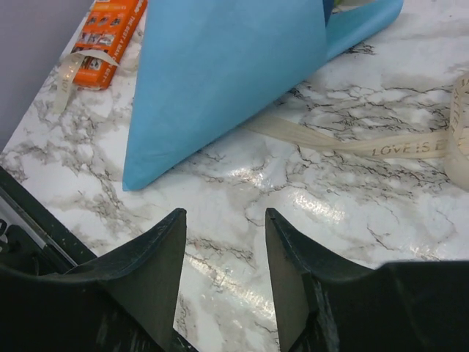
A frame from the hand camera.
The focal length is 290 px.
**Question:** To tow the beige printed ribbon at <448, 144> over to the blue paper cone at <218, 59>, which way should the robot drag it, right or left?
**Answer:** left

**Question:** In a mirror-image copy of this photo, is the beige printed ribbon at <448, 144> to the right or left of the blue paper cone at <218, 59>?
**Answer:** left

